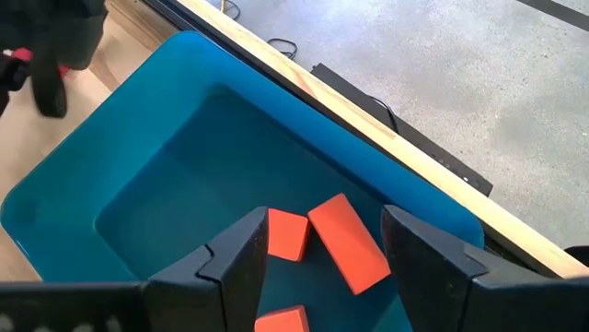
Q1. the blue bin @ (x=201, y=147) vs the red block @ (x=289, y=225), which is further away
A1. blue bin

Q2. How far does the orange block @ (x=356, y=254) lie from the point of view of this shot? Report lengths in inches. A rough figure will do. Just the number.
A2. 8

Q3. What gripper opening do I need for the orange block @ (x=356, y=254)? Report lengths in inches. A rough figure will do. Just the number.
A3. 1

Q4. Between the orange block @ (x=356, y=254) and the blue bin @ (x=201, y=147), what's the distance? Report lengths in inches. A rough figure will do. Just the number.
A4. 6

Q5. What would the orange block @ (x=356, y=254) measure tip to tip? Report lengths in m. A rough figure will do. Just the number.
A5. 0.06

